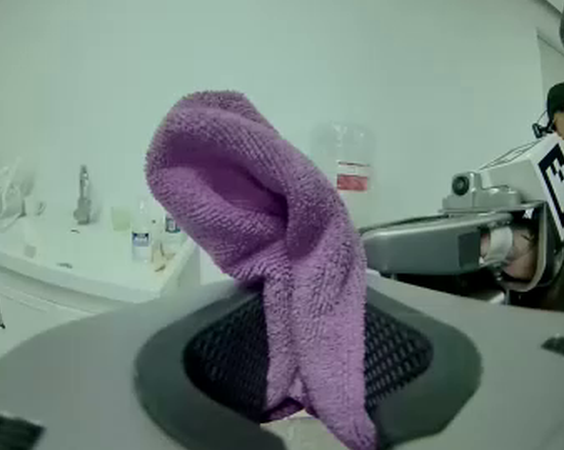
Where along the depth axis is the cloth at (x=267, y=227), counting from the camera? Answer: 89 mm
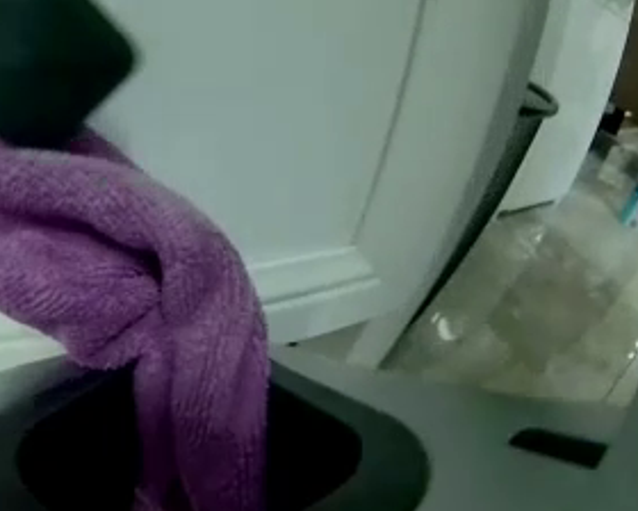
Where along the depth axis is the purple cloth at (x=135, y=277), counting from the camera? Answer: 80 mm
